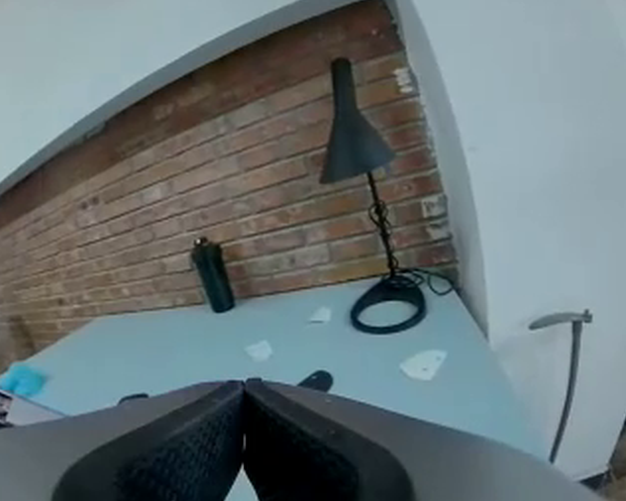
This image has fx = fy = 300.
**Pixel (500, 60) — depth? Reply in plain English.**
About 45 centimetres.

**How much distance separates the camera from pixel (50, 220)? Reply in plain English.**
93 centimetres or so.

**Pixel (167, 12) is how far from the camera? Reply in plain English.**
54 centimetres, roughly.

